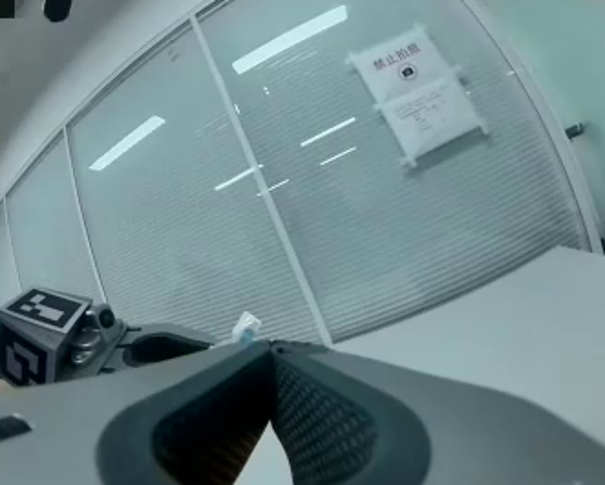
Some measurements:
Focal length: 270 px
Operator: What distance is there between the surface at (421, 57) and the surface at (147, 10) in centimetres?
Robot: 150.2 centimetres
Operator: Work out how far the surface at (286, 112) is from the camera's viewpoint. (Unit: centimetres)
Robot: 101.2 centimetres
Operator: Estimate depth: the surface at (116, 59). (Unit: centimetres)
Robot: 115.8 centimetres
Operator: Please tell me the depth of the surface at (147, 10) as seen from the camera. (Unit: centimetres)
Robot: 109.0 centimetres
